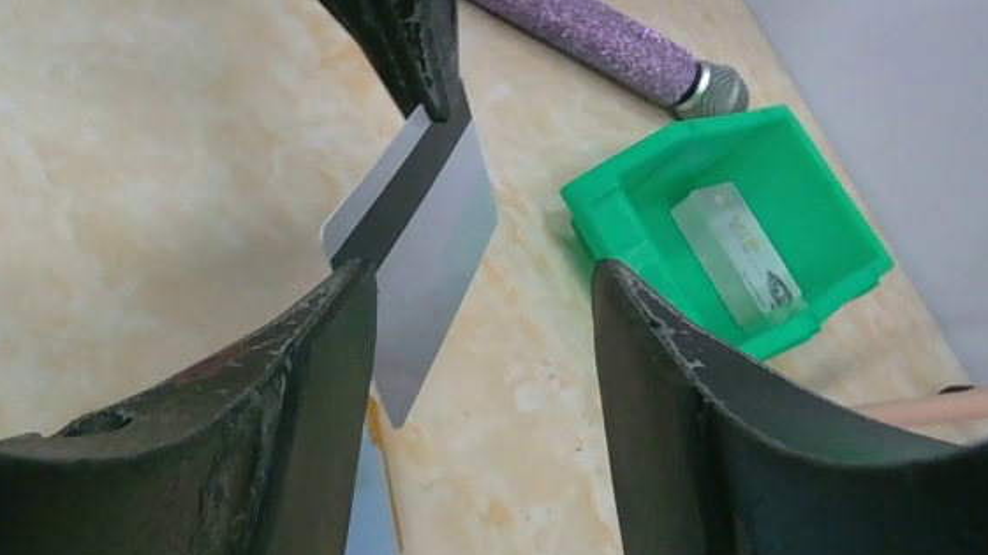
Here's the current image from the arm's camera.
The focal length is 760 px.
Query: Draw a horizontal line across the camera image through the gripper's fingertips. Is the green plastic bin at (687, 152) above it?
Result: yes
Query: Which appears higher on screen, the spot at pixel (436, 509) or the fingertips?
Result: the fingertips
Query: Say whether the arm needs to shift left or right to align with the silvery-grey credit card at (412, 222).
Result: left
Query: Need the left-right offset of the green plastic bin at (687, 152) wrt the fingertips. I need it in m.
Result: right 0.105
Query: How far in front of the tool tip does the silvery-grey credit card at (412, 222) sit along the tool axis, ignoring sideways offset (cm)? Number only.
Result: 2.4
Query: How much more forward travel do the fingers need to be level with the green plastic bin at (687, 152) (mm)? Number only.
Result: 198
